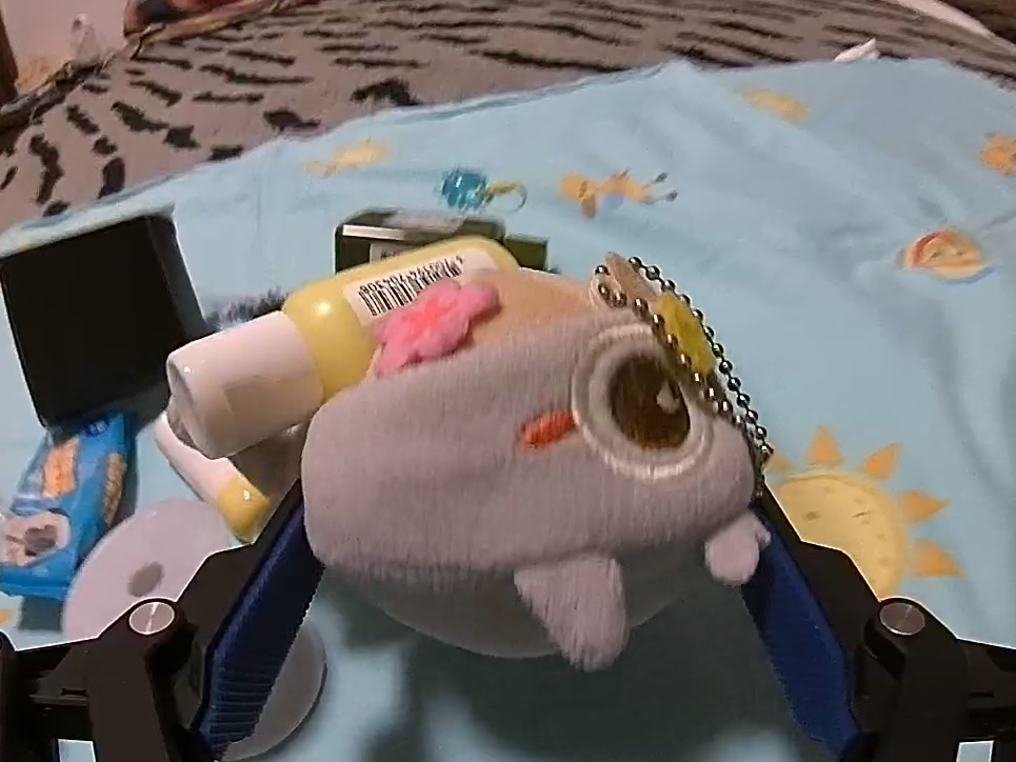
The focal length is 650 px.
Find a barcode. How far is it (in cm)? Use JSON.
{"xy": [378, 295], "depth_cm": 13.6}
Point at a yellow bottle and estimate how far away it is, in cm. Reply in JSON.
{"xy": [250, 380], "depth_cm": 11.5}
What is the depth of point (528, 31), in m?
0.654
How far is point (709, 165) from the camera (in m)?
0.328
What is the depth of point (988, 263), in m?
0.225
